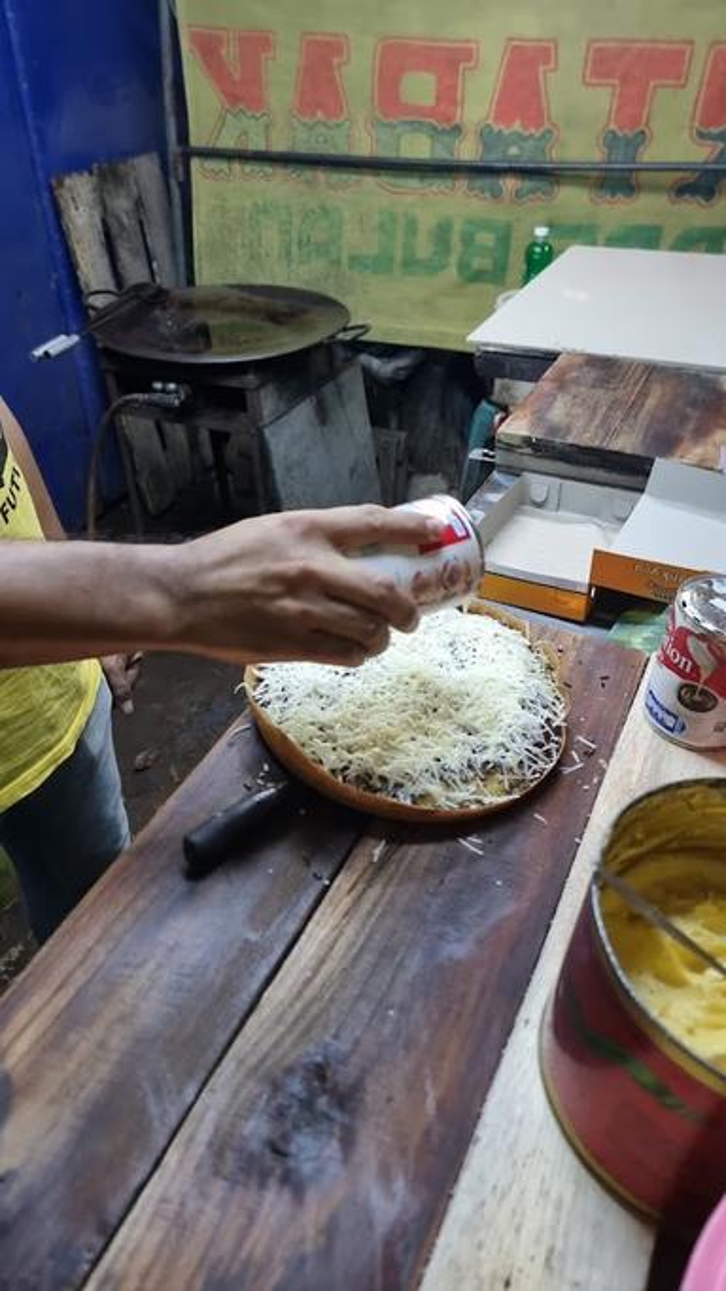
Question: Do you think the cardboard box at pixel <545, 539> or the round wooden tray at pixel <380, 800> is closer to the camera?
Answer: The round wooden tray is nearer.

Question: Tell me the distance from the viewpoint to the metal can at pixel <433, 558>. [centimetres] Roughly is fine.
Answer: It's about 76 centimetres away.

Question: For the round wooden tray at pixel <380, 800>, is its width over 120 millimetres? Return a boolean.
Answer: true

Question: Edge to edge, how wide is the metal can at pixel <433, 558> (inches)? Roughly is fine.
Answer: Best guess: 3 inches.

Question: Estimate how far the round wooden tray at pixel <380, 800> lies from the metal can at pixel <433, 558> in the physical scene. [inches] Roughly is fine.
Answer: Roughly 7 inches.

